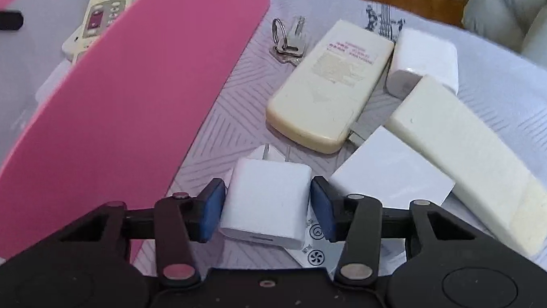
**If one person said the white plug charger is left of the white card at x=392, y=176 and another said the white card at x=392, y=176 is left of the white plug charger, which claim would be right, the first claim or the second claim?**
the first claim

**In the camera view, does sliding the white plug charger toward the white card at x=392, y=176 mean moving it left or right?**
right

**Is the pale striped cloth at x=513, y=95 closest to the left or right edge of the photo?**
right

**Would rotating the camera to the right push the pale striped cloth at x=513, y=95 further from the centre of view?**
no

